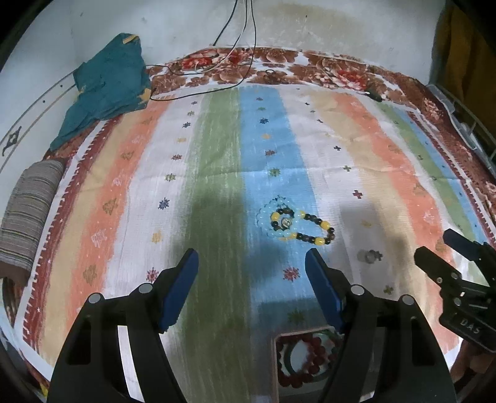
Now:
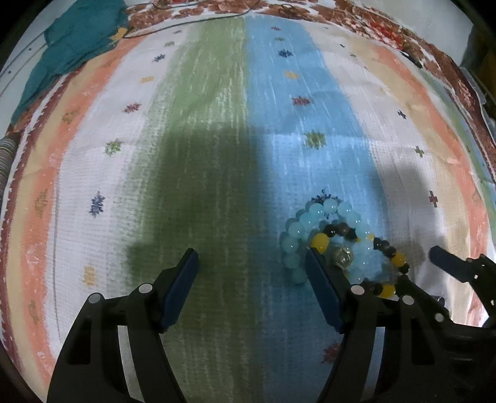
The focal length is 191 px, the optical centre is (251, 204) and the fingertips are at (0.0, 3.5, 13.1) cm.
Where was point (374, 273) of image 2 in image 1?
[307, 231]
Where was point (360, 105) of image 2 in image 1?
[306, 149]
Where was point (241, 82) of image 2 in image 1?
[237, 144]
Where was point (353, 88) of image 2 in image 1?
[304, 138]
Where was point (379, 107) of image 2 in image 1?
[319, 147]
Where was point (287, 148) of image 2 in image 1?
[260, 177]
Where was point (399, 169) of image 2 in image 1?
[327, 180]
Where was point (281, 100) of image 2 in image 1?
[259, 153]
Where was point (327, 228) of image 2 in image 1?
[278, 210]
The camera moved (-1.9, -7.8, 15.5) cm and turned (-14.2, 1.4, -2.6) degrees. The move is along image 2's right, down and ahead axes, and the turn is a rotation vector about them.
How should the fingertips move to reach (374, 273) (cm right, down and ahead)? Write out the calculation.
Match in image 1: (307, 231)
Lens distortion: too large to triangulate
Estimated depth ≈ 11.9 cm
Right of the camera ≈ 9.5 cm
Down from the camera ≈ 5.4 cm
From the fingertips = (right, down, depth) − fingertips = (9.5, 5.4, 11.9) − (0.0, 3.5, 13.1) = (9.5, 1.9, -1.2) cm
Is that point where the fingertips would close? no
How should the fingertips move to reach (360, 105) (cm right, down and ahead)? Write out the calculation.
Match in image 1: (306, 149)
Lens distortion: too large to triangulate
Estimated depth ≈ 17.6 cm
Right of the camera ≈ 12.9 cm
Down from the camera ≈ -11.7 cm
From the fingertips = (right, down, depth) − fingertips = (12.9, -11.7, 17.6) − (0.0, 3.5, 13.1) = (12.9, -15.2, 4.5) cm
Is that point where the fingertips would close? no
